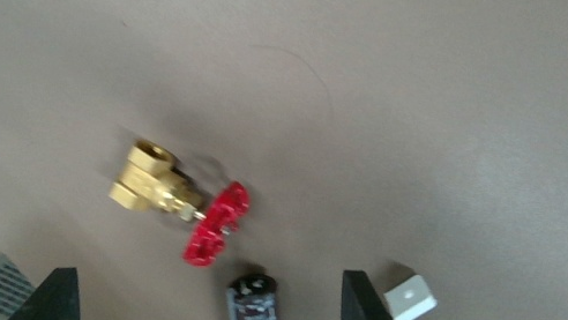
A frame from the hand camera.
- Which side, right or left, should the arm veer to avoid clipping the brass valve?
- right
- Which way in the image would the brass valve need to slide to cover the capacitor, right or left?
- right
